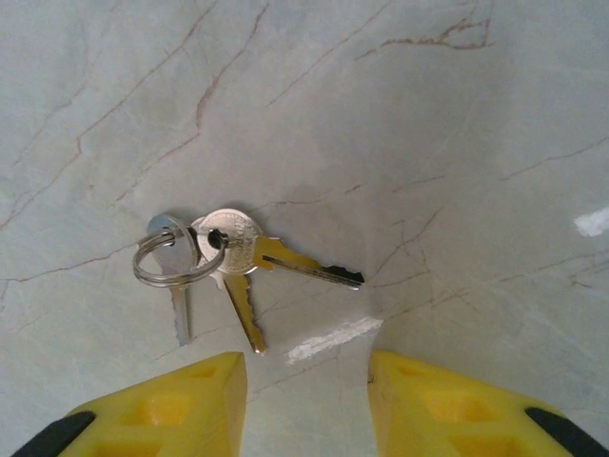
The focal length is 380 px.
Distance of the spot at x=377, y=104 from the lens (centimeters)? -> 7.0 centimetres
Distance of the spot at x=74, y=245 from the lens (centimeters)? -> 10.6 centimetres
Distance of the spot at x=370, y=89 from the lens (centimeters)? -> 7.0 centimetres
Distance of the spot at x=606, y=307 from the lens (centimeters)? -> 7.2 centimetres
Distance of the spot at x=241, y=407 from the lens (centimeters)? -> 8.8 centimetres
